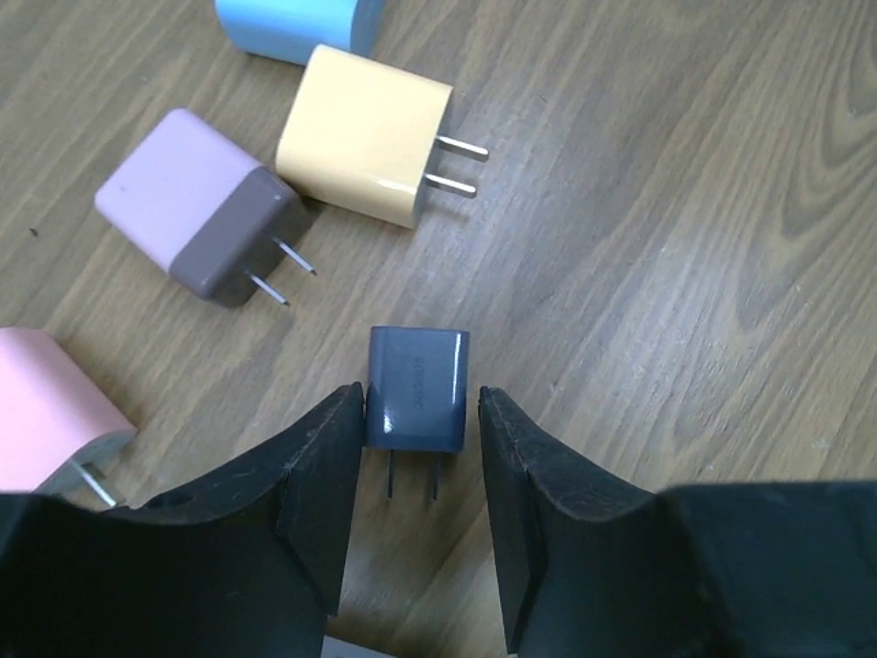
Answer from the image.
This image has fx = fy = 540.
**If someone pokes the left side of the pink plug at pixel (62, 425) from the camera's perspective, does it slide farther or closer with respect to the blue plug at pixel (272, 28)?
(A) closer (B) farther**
(A)

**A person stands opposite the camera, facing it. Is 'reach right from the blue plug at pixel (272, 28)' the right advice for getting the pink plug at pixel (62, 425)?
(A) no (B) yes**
(B)

